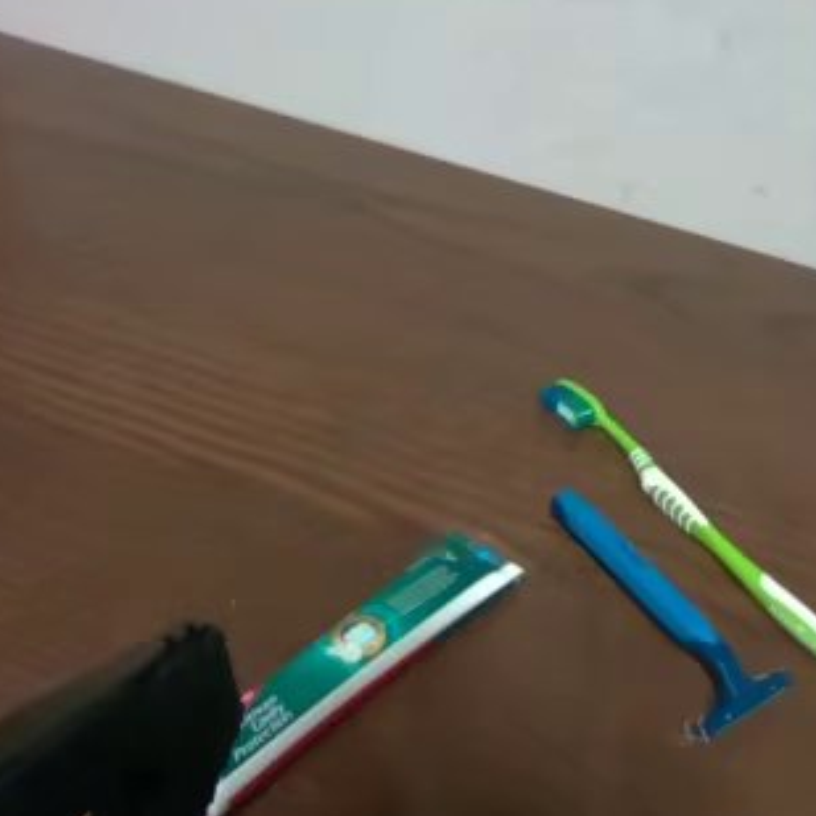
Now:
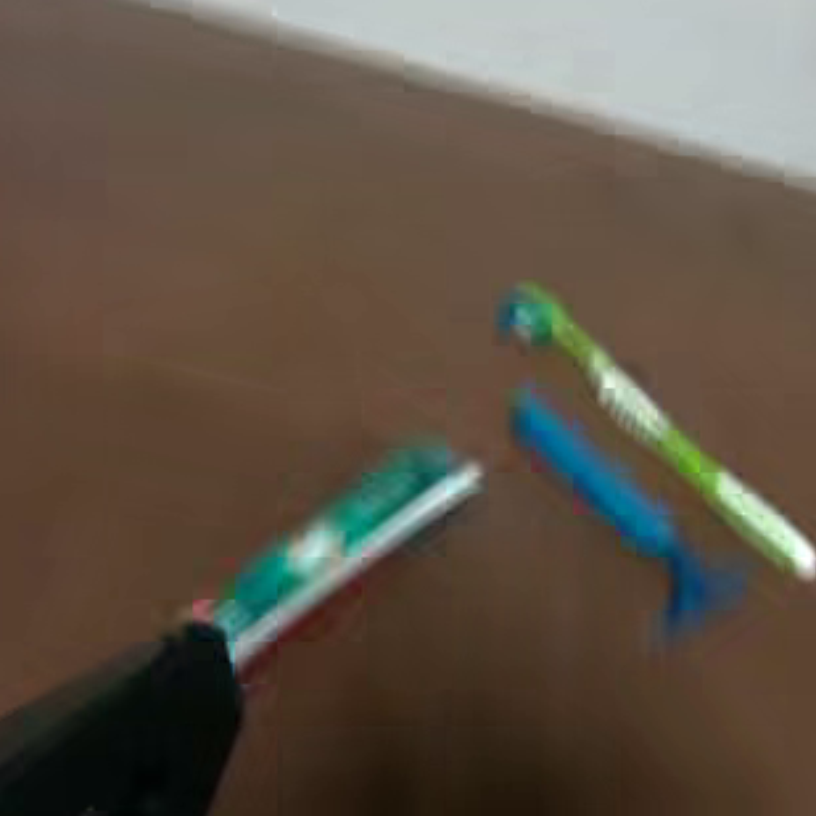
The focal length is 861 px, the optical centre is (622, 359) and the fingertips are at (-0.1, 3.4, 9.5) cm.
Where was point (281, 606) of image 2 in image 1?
[318, 701]
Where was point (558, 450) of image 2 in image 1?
[599, 543]
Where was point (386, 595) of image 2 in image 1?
[424, 689]
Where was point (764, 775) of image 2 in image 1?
out of view
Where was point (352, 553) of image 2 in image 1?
[390, 645]
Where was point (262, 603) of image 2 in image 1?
[301, 699]
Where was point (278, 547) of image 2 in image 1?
[320, 640]
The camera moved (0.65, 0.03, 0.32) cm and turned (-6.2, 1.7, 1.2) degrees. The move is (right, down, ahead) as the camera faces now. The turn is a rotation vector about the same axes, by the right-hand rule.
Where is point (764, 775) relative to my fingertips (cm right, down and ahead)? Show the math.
Same point in image 1: out of view, so can't triangulate
Depth ≈ 25.8 cm
Right of the camera = (x − centre x) × depth ÷ focal length = (764 − 622) × 25.8 ÷ 861 = 4.3 cm
Down from the camera = (y − centre y) × depth ÷ focal length = (775 − 359) × 25.8 ÷ 861 = 12.5 cm
From the fingertips = (right, down, depth) − fingertips = (4.3, 12.5, 25.8) − (-0.1, 3.4, 9.5) = (4.4, 9.1, 16.3) cm
Between the fingers? no
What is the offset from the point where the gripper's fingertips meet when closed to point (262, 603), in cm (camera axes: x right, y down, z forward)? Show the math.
Same point in image 1: (301, 699)
Lens distortion: small
Without the rotation = (301, 699) rotated by (6.2, -1.7, -1.2) degrees = (290, 605)
Disparity in x = 290 − 262 = 28 px
Pixels from centre = 290 − 622 = -332 px
Depth = (focal length × move right − pixels from centre × move ahead) ÷ disparity = (861 × 0.65 − (-332) × 0.32) ÷ 28 = (559.65 − (-106.24)) ÷ 28 = 665.89 ÷ 28 = 23.8 cm
Right of the camera = (x − centre x) × depth ÷ focal length = (262 − 622) × 23.8 ÷ 861 = -10.0 cm
Down from the camera = (y − centre y) × depth ÷ focal length = (603 − 359) × 23.8 ÷ 861 = 6.7 cm
From the fingertips = (right, down, depth) − fingertips = (-10.0, 6.7, 23.8) − (-0.1, 3.4, 9.5) = (-9.9, 3.3, 14.3) cm
Between the fingers? no
